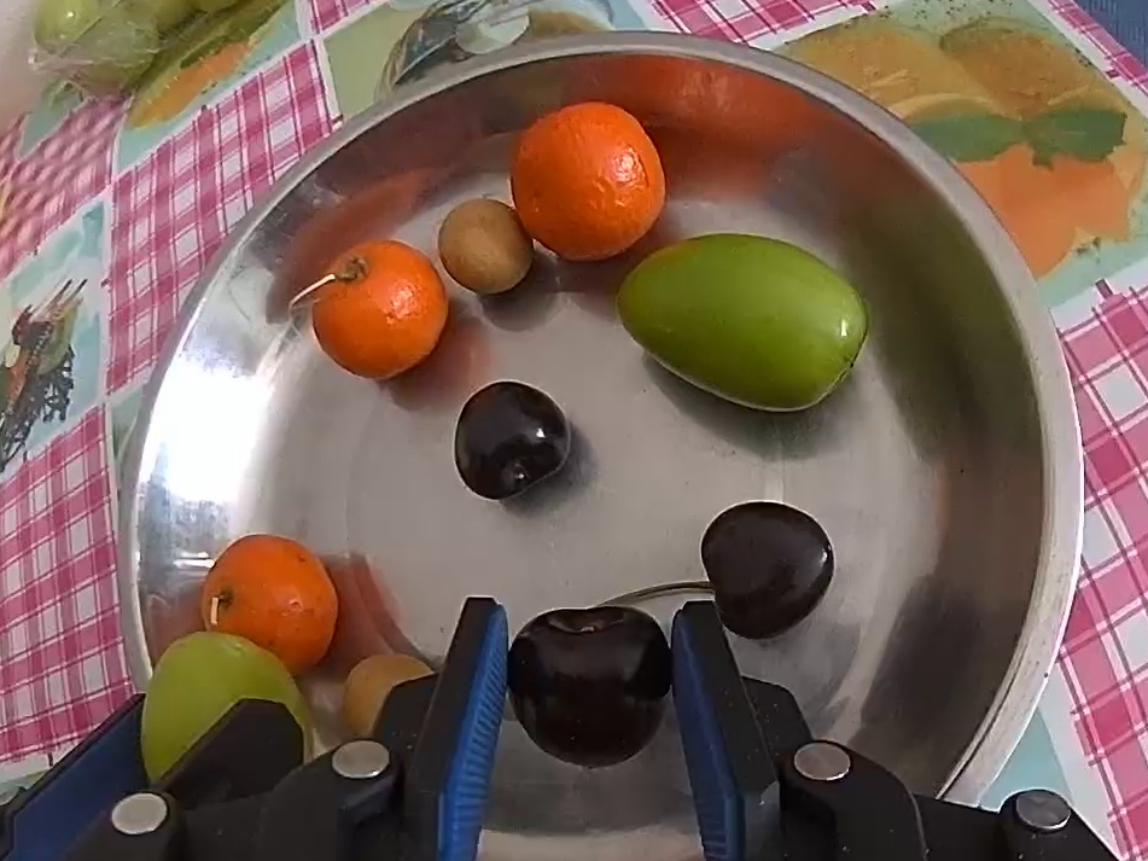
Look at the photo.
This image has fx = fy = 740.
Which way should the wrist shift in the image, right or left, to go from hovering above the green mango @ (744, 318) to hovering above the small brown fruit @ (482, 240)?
left
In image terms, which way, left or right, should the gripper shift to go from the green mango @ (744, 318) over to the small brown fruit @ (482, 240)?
left
